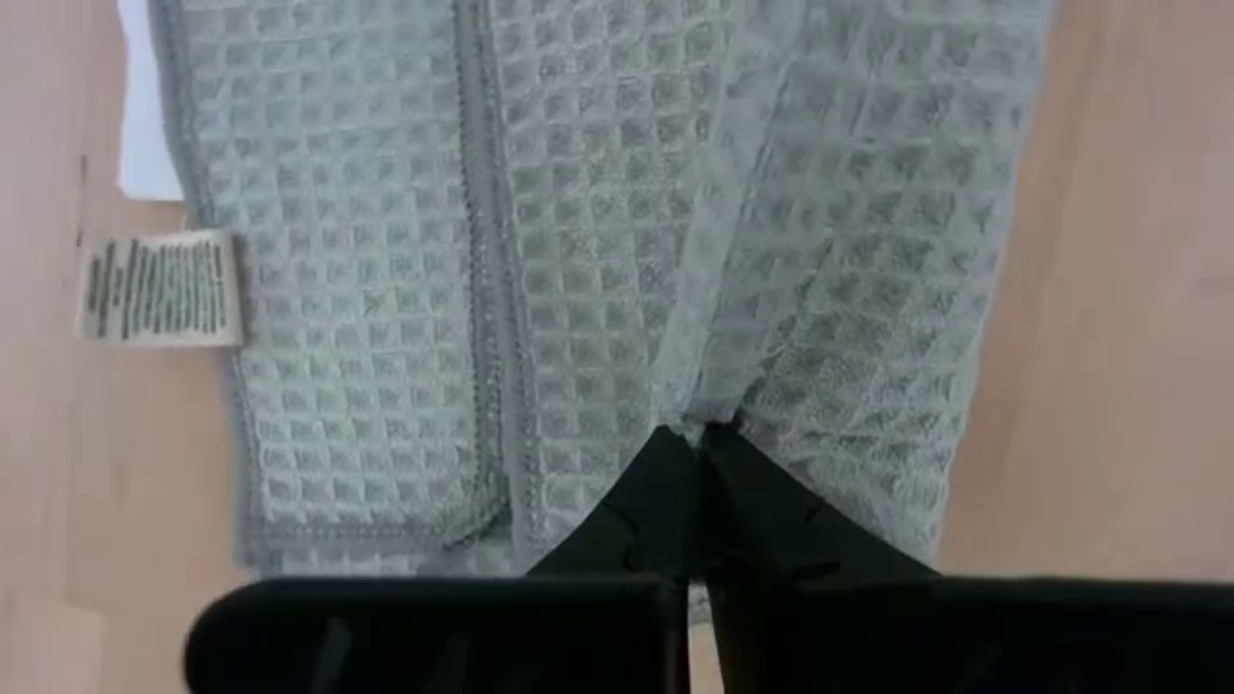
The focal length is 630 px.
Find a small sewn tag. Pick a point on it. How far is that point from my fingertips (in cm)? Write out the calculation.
Where the fingertips would meet: at (680, 461), depth ≈ 11.0 cm
Small sewn tag: at (160, 292), depth ≈ 14.2 cm
Ahead = object depth - fingertip depth = 14.2 - 11.0 = 3.2 cm
Right of the fingertips ≈ -11.6 cm
Down from the fingertips ≈ -3.3 cm
Straight-line distance = √(ahead² + right² + down²) = √(3.2² + (-11.6)² + (-3.3)²) = 12.5 cm
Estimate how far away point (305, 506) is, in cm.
13.8
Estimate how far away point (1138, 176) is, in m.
0.115
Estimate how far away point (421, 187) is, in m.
0.133
